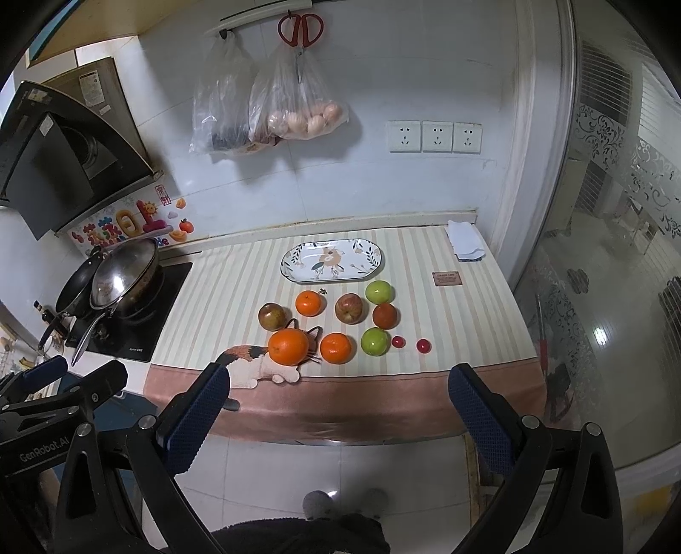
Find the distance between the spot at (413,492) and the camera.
84.5 centimetres

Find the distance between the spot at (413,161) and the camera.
63.2 centimetres

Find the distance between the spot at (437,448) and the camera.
96.2 centimetres

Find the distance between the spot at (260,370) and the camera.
53.2 centimetres

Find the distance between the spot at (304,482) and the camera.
93.6 centimetres

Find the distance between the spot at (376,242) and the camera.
75.1 centimetres

